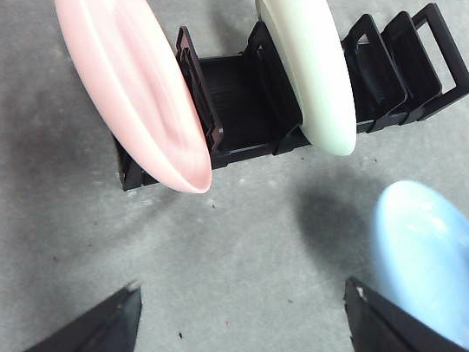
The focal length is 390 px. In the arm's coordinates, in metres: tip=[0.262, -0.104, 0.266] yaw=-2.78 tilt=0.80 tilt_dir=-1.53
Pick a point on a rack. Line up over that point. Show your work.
Rack: at (246, 101)
Going straight down, the gripper lands at: (158, 335)
Offset right in the image ≈ 0.072 m
Offset up in the image ≈ 0.238 m
Image right, in the arm's axes = (cos(yaw), sin(yaw)) = (cos(-2.78), sin(-2.78)) = (-0.935, -0.354)
Image up, in the arm's axes = (-sin(yaw), cos(yaw)) = (0.354, -0.935)
Move = offset right * image right + offset up * image up = 0.072 * (-0.935, -0.354) + 0.238 * (0.354, -0.935) = (0.017, -0.248) m
New position = tip + move = (0.262, -0.104) + (0.017, -0.248) = (0.279, -0.352) m
Length of the move = sqrt(0.017^2 + (-0.248)^2) = 0.249 m
Lined up before moving (within 0.02 m)? 0.249 >= 0.02, so no
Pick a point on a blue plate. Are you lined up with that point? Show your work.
Blue plate: at (440, 257)
Going straight down, the gripper lands at: (158, 335)
Offset right in the image ≈ 0.263 m
Offset up in the image ≈ 0.073 m
Image right, in the arm's axes = (cos(yaw), sin(yaw)) = (cos(-2.78), sin(-2.78)) = (-0.935, -0.354)
Image up, in the arm's axes = (-sin(yaw), cos(yaw)) = (0.354, -0.935)
Move = offset right * image right + offset up * image up = 0.263 * (-0.935, -0.354) + 0.073 * (0.354, -0.935) = (-0.220, -0.161) m
New position = tip + move = (0.262, -0.104) + (-0.220, -0.161) = (0.042, -0.265) m
Length of the move = sqrt((-0.220)^2 + (-0.161)^2) = 0.273 m
Lined up (within 0.02 m)? 0.273 >= 0.02, so no
